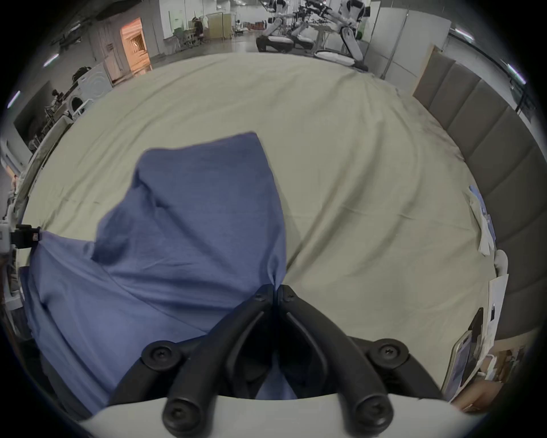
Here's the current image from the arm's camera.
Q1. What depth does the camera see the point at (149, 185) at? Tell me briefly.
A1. 143 mm.

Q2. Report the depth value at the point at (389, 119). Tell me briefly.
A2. Maybe 236 mm.

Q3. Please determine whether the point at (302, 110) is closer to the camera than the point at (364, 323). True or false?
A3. False.

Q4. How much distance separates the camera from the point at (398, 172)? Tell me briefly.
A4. 168 mm, roughly.

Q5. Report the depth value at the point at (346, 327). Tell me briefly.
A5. Approximately 119 mm.

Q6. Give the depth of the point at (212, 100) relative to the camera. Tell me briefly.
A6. Roughly 207 mm from the viewpoint.

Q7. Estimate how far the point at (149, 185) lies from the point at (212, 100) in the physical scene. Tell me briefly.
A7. Best guess: 173 mm.

